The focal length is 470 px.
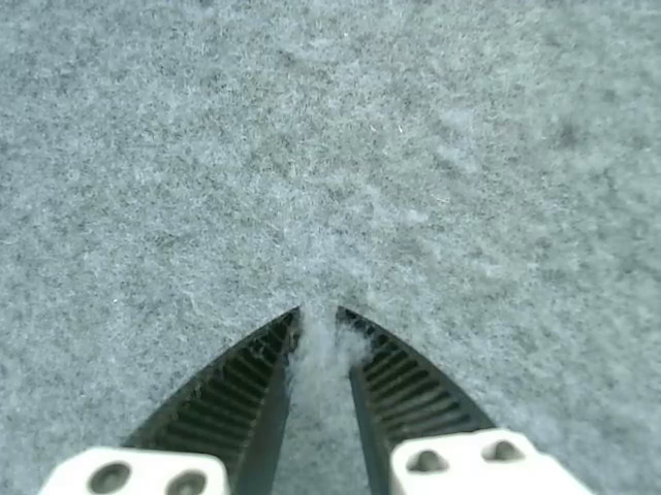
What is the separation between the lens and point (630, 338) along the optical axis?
0.128m

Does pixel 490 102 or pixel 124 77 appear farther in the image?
pixel 124 77

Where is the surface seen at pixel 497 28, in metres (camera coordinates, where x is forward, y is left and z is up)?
(0.149, -0.053, 0.069)

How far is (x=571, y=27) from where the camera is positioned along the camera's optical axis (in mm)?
145

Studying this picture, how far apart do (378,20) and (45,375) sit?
16.3cm

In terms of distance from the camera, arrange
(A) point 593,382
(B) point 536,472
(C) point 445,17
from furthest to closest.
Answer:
(C) point 445,17 > (A) point 593,382 > (B) point 536,472

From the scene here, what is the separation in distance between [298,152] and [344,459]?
0.096 meters

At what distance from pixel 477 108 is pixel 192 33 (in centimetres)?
10.3

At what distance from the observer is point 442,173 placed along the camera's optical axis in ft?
0.473

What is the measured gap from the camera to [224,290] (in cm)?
15.0

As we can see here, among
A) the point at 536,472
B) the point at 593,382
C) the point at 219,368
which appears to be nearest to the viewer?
the point at 536,472

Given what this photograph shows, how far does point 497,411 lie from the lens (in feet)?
0.431

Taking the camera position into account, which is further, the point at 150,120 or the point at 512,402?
the point at 150,120

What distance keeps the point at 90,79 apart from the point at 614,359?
19.4 cm

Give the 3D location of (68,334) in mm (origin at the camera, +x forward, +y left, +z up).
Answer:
(157, 88, -30)

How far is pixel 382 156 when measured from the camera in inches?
5.84

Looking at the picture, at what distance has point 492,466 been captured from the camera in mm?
73

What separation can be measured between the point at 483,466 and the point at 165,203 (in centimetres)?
12.7

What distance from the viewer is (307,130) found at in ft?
0.506

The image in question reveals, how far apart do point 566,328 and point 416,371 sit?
55mm

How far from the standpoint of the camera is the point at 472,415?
0.088 m

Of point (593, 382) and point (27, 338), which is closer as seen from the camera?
point (593, 382)

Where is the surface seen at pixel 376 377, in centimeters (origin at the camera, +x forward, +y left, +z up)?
(10.6, -1.1, -3.0)
